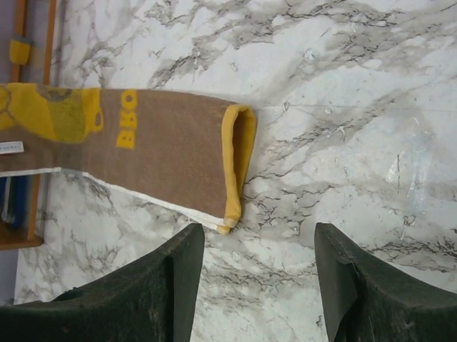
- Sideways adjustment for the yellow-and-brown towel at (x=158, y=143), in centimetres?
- 12.5 centimetres to the left.
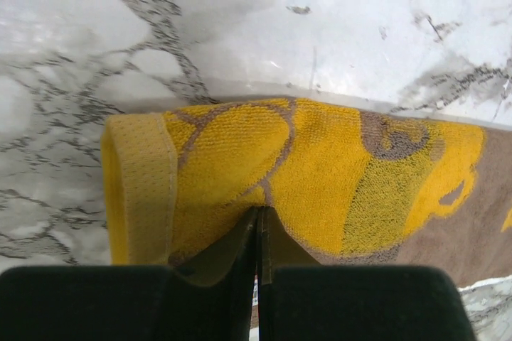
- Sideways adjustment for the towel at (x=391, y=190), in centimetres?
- 7.5 centimetres to the right.
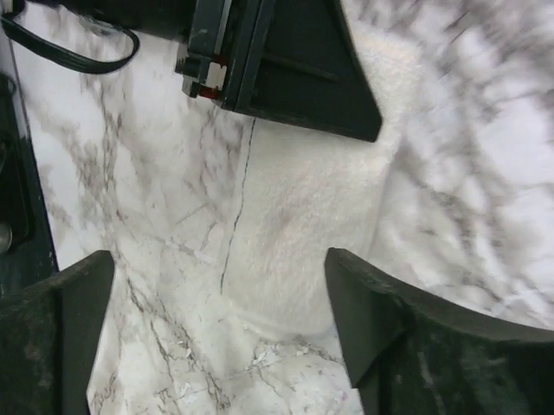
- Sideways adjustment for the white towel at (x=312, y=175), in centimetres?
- 4.8 centimetres to the right.
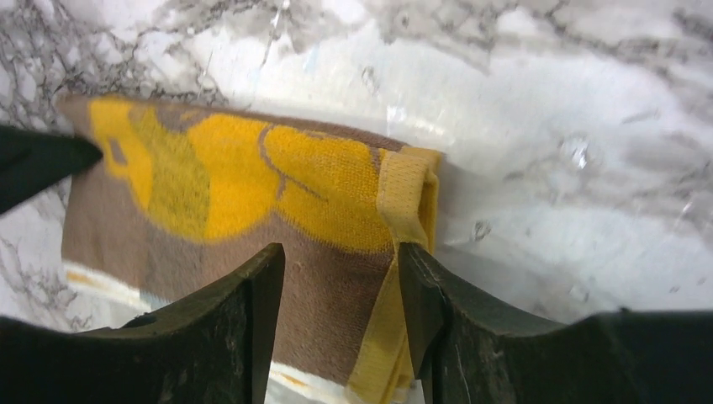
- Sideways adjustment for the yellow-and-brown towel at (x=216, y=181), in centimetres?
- 6.7 centimetres to the left.
